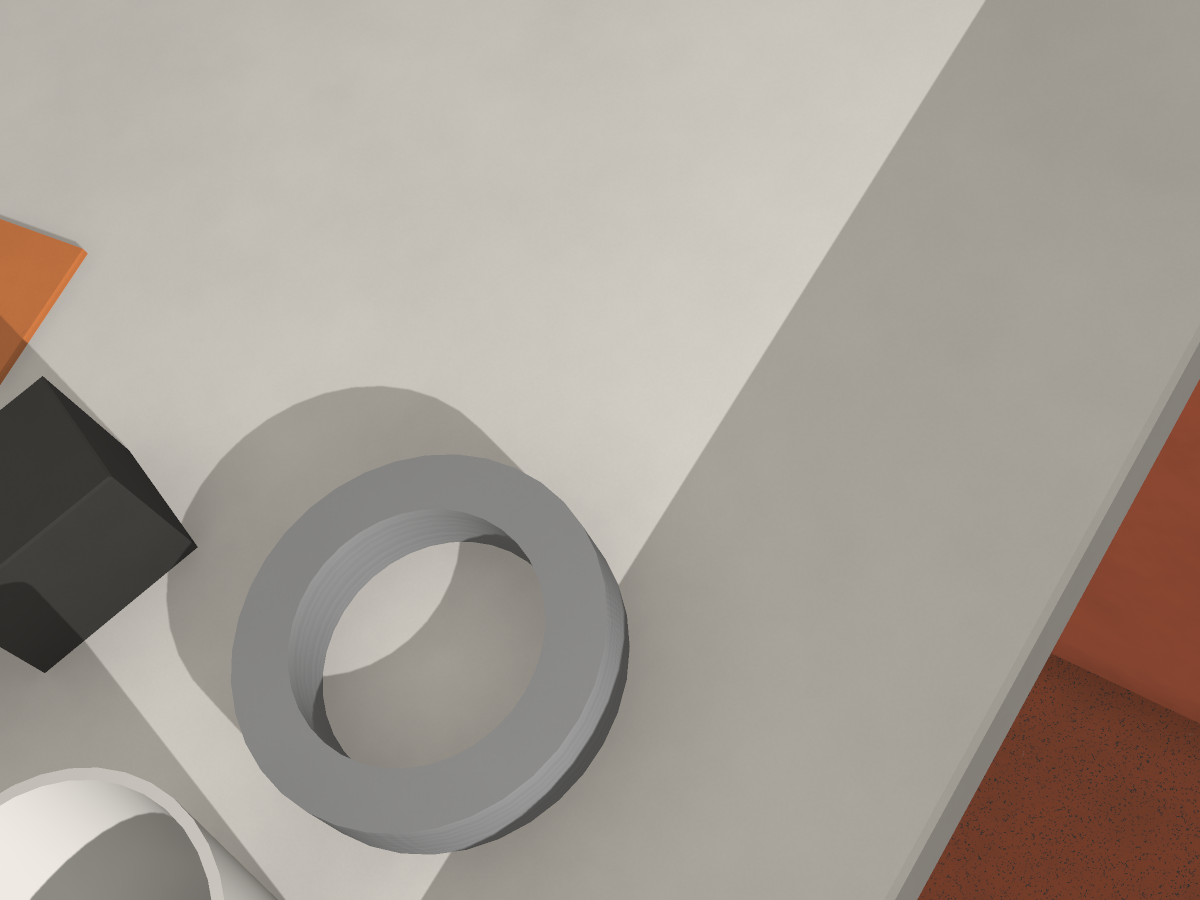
estimated depth of the spot at pixel 42,244	59.5 centimetres
estimated depth of the spot at pixel 44,380	50.1 centimetres
estimated depth of the spot at pixel 93,502	48.0 centimetres
estimated depth of the spot at pixel 313,687	48.3 centimetres
